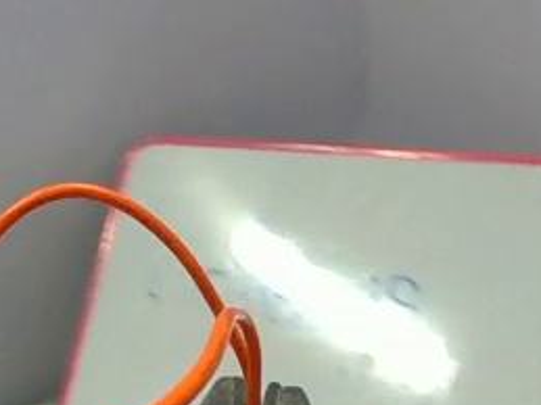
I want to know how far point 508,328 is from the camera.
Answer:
559 mm.
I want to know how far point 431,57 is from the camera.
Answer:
780 mm.
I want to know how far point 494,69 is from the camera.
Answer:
720 mm.
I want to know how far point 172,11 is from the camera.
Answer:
727 mm.
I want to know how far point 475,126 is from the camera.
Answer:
754 mm.
